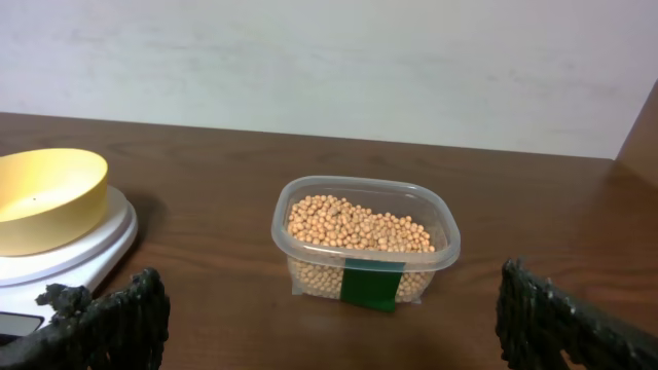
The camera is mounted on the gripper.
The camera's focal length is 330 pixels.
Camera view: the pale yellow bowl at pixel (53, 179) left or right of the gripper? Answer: left
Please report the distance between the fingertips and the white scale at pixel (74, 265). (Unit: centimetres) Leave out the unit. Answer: 27.9
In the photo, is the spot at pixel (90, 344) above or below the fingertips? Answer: below
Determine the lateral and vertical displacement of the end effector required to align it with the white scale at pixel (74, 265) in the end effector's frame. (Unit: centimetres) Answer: left 21.1 / down 10.6
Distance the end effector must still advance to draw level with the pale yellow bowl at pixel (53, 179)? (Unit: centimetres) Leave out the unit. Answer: 22.7
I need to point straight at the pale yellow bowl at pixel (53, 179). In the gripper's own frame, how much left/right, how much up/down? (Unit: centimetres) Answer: left 27.3 / down 6.2
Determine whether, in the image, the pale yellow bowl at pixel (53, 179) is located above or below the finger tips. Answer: above
